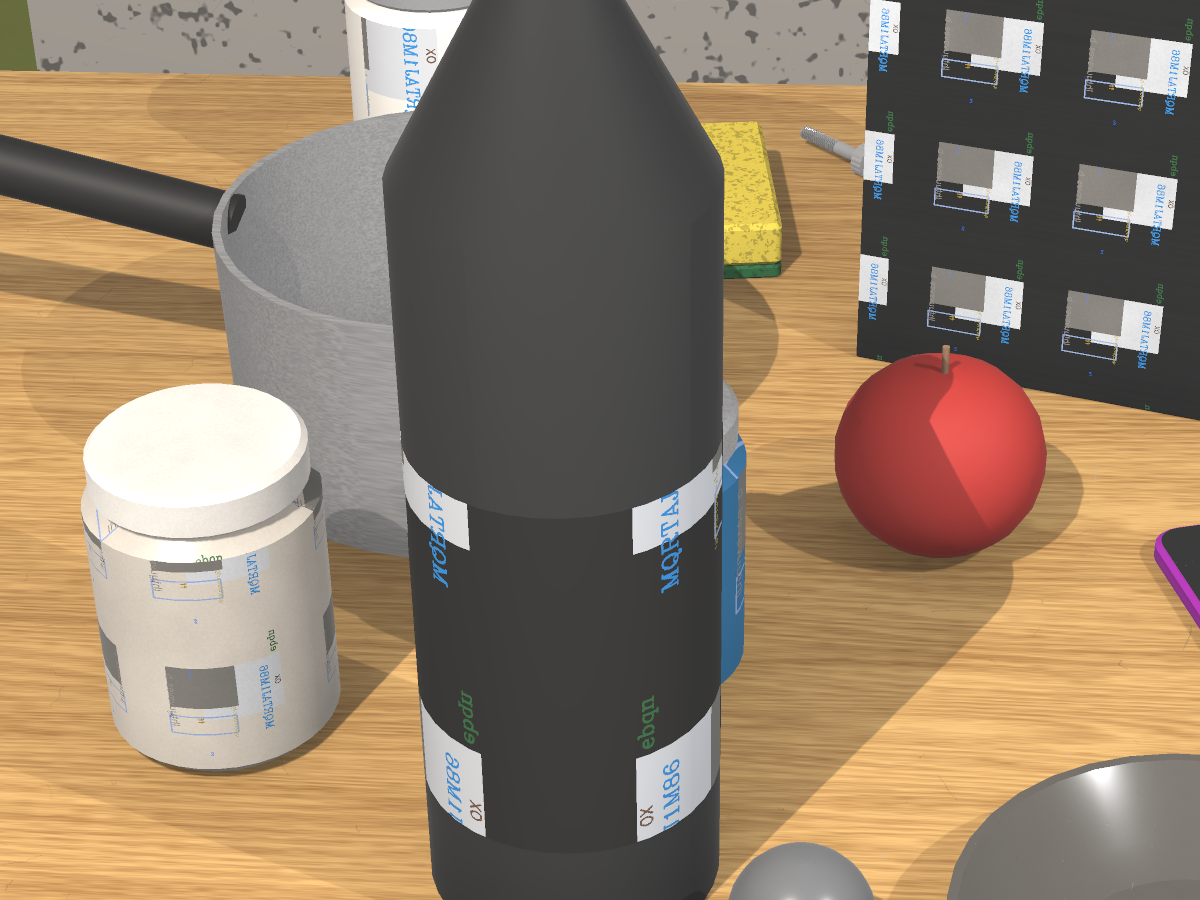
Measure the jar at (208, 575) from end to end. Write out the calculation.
Real size ≈ 12.2 cm
Edge pixels: (191, 385), (226, 770)
Apparent size = √((226 − 191)² + (770 − 385)²) = 387 px
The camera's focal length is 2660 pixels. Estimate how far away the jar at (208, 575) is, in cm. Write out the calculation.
Depth = focal length × real size / apparent size = 2660 × 12.2 / 387 = 83.9 cm
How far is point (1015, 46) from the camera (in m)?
0.954
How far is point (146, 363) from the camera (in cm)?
105.7
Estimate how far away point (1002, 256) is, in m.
1.001
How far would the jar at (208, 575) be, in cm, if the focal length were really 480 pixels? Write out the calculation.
Depth = focal length × real size / apparent size = 480 × 12.2 / 387 = 15.1 cm
